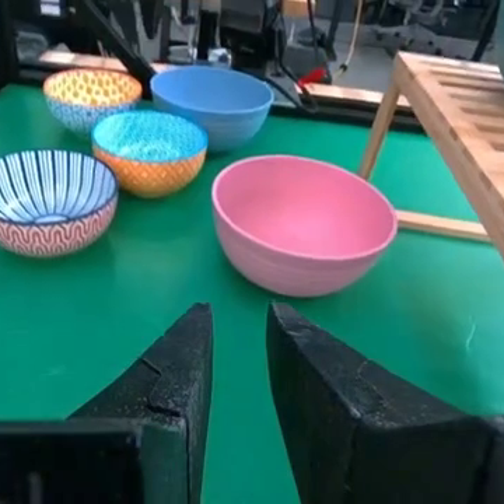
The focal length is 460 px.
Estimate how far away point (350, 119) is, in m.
0.709
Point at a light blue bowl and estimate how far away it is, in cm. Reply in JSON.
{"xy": [219, 97], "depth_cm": 61.6}
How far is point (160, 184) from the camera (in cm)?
44.7
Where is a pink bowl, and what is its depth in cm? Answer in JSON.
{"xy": [307, 221], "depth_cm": 43.3}
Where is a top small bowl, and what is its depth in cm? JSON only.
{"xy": [88, 93], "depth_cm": 59.3}
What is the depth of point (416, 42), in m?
4.407
